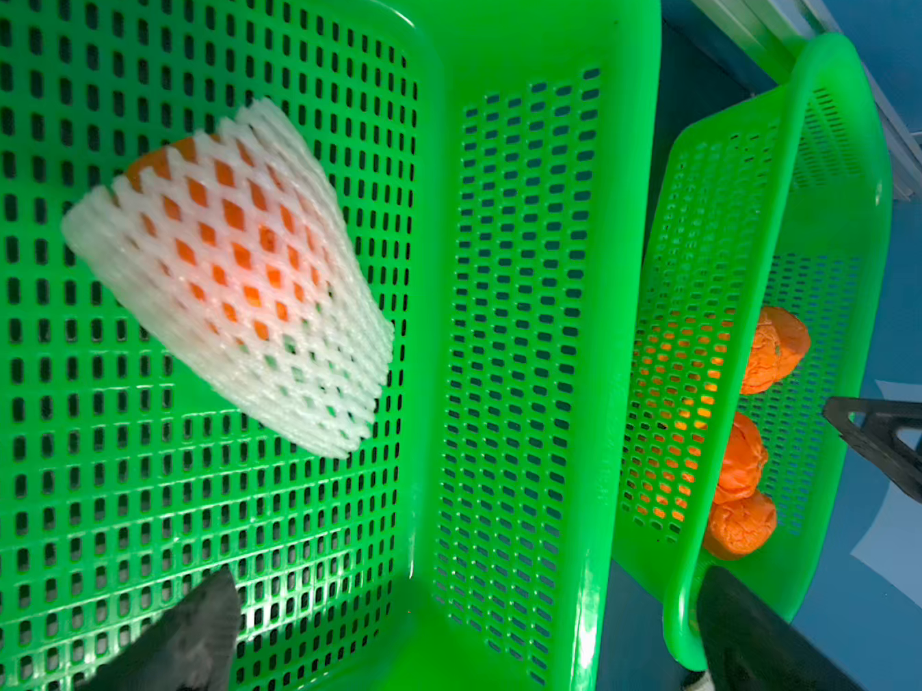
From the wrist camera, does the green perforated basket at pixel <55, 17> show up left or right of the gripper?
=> left
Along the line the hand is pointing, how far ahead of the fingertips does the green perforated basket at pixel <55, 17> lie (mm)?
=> 98 mm
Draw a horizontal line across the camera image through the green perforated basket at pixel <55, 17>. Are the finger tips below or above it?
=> below
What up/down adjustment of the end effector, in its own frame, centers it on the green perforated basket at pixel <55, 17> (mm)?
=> 99 mm up
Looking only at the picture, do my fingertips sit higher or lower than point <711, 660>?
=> higher
